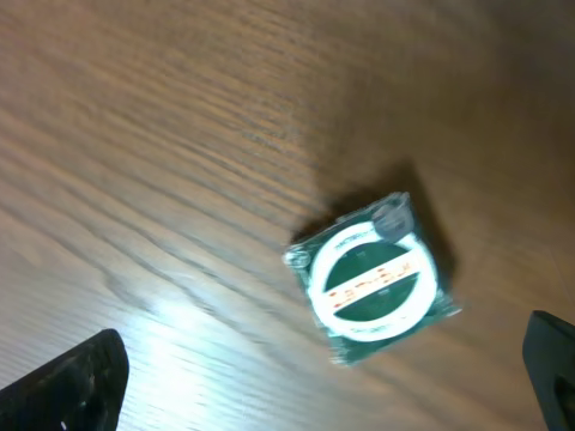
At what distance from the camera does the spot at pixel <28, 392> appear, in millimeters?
71 mm

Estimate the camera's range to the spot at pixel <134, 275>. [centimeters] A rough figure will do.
21 cm

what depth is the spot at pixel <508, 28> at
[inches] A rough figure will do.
7 in

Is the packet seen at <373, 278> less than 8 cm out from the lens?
No

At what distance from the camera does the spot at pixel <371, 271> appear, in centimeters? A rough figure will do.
17 cm

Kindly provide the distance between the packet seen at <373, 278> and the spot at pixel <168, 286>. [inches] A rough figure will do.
4 in

